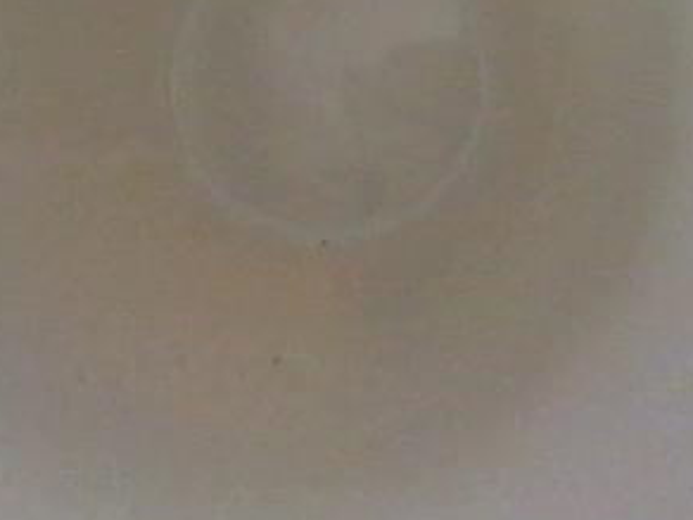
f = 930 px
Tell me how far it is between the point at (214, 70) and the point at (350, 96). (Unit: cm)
2.1 centimeters
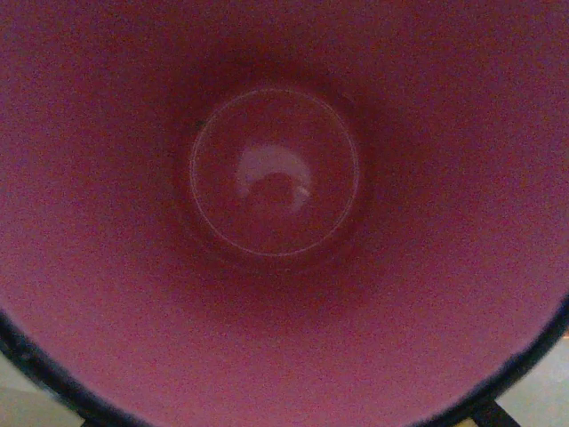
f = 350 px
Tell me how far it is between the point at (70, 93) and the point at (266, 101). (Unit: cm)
9.3 centimeters
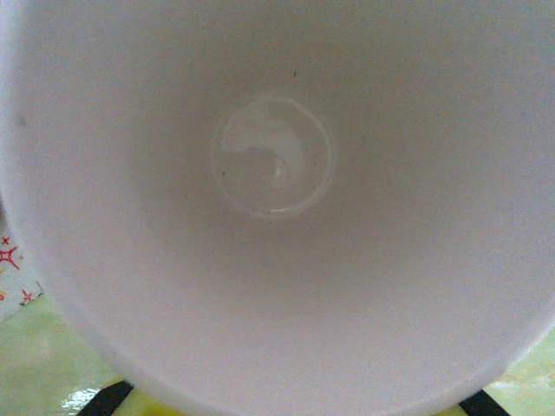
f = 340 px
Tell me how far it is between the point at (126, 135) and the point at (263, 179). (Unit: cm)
8.3 centimeters
